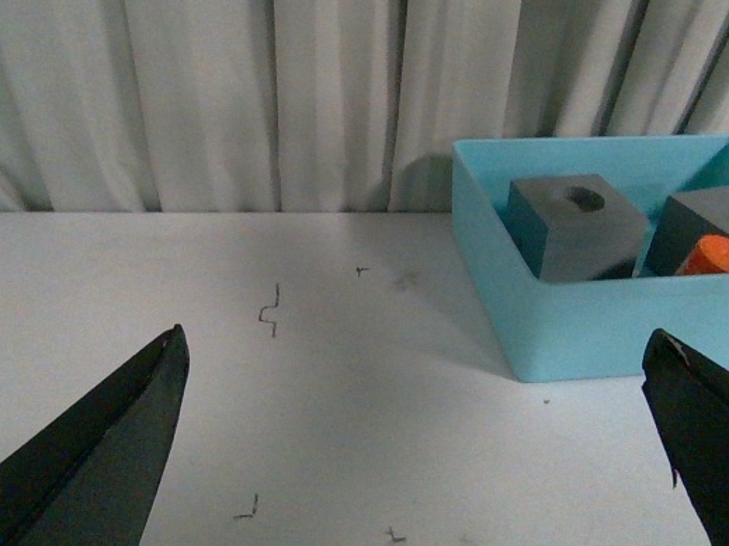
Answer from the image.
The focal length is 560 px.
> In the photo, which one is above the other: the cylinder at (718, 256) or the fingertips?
In the photo, the cylinder at (718, 256) is above the fingertips.
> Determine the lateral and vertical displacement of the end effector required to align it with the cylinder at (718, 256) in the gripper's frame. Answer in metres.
The in-plane displacement from the gripper axis to the cylinder at (718, 256) amounts to 0.279 m to the right and 0.176 m down.
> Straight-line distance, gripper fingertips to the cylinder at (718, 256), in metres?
Close to 0.437 m.
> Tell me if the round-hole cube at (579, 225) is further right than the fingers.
yes
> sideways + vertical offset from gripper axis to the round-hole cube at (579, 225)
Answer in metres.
Go 0.180 m to the right and 0.170 m down.
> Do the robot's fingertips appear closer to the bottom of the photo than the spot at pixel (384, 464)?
No.
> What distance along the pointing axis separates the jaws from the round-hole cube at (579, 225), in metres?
I'd say 0.323 m.
